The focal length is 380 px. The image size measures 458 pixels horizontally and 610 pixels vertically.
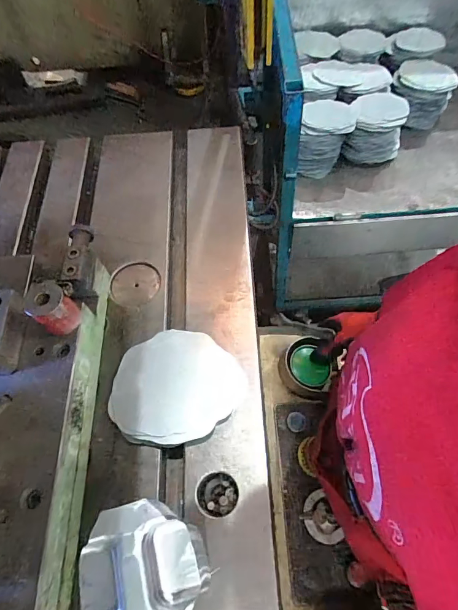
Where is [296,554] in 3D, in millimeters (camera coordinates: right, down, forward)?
(93, 341, 524)

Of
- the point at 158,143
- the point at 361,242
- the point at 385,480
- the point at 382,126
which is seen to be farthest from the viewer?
the point at 361,242

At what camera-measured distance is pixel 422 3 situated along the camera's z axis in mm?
1038

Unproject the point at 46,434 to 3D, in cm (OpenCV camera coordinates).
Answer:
(-21.8, 15.5, 46.0)

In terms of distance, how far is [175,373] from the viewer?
54.5 cm

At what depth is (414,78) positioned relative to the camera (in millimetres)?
1076

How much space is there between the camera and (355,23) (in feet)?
3.621

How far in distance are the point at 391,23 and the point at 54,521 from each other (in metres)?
1.404

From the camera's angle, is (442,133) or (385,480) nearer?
(385,480)

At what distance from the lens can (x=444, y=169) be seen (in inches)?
44.15

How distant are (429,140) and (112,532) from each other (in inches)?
49.38

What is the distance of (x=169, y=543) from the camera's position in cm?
37.9

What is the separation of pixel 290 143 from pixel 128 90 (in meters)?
2.078

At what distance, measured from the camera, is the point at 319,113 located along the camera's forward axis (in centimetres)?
103.6

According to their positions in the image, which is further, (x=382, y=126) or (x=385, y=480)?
(x=382, y=126)

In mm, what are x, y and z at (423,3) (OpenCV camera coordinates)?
(528, -816, 1040)

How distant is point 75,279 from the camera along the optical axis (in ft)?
1.817

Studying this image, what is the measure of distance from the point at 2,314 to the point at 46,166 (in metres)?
0.422

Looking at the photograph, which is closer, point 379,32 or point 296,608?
point 296,608

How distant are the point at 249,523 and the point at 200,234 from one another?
0.474 m

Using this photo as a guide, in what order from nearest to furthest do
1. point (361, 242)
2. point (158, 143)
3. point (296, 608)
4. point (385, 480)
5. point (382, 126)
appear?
point (385, 480) < point (296, 608) < point (158, 143) < point (382, 126) < point (361, 242)

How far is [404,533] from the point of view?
0.240 metres

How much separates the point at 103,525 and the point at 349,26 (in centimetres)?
134.9
